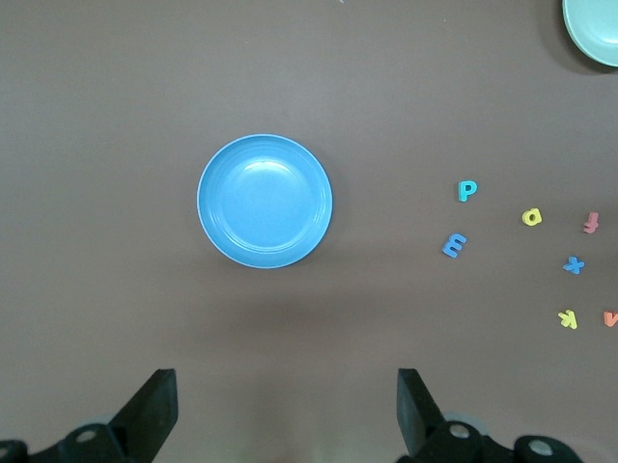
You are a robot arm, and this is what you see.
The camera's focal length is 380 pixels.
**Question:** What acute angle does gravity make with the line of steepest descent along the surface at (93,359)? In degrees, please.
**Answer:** 90

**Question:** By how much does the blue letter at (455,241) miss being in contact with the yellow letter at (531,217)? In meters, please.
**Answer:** 0.09

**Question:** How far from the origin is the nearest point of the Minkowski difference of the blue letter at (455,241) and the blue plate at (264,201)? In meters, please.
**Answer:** 0.19

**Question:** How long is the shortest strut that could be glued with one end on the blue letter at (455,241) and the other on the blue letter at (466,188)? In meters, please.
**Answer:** 0.05

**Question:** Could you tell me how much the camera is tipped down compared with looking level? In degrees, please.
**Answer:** 80

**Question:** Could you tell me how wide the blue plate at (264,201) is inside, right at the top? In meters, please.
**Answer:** 0.19

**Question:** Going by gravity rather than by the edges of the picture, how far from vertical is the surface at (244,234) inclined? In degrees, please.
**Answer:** 86

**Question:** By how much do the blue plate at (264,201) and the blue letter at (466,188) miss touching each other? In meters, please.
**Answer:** 0.20

